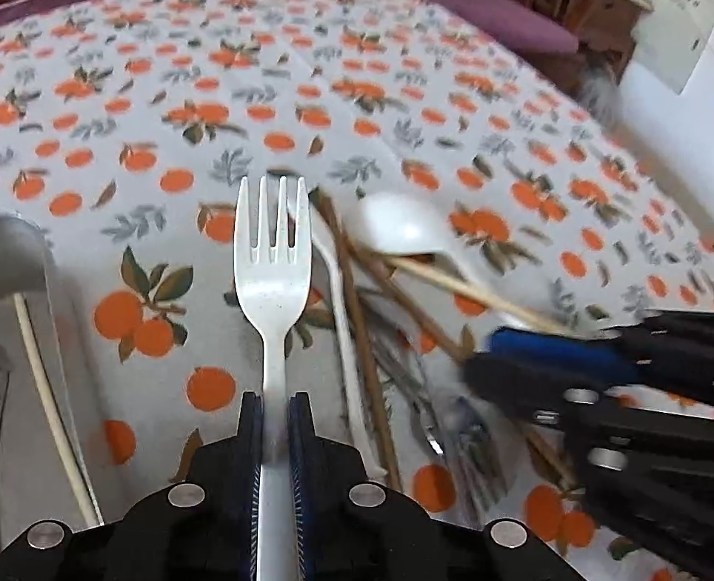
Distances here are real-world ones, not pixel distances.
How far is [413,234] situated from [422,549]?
0.190m

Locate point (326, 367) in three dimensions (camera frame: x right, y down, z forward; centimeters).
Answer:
(-1.3, 3.5, 20.3)

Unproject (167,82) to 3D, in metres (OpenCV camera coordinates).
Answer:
(-0.149, -0.172, 0.322)

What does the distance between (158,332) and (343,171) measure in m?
0.156

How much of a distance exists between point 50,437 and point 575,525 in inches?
9.51

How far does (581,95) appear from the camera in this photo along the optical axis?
1476mm

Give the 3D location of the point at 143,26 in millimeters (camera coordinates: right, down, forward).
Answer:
(-215, -286, 388)

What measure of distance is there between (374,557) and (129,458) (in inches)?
5.17

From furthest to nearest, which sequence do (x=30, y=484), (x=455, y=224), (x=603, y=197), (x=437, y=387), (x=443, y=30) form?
(x=443, y=30) > (x=603, y=197) > (x=455, y=224) > (x=437, y=387) > (x=30, y=484)

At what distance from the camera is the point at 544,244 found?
0.944ft

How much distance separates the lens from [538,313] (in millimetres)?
250

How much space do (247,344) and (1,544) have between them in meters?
0.143

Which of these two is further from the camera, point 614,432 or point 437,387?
point 437,387

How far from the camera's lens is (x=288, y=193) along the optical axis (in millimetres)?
196

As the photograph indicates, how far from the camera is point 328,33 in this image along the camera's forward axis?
1.406 feet

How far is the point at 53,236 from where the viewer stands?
21.2cm

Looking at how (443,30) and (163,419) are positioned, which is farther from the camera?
(443,30)

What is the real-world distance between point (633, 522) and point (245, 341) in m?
0.171

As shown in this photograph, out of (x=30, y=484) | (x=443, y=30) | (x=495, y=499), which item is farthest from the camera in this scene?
(x=443, y=30)

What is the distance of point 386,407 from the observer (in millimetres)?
196

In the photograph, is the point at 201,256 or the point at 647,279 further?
the point at 647,279

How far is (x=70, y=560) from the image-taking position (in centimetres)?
5.6

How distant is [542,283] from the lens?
26.6cm
